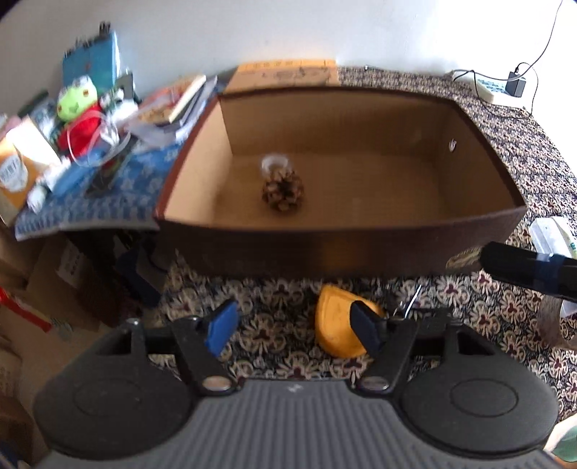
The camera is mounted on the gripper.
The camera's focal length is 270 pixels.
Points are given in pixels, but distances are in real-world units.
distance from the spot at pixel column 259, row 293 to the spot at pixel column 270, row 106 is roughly 22.5 cm
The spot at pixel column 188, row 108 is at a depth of 49.7 cm.
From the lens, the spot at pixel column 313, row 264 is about 22.2 cm away.
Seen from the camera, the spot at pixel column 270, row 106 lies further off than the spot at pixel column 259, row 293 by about 4.6 cm.
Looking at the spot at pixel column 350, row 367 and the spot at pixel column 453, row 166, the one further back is the spot at pixel column 453, row 166.
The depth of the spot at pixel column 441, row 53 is 49.3 cm.
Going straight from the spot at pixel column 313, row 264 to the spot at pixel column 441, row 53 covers 67.4 cm.
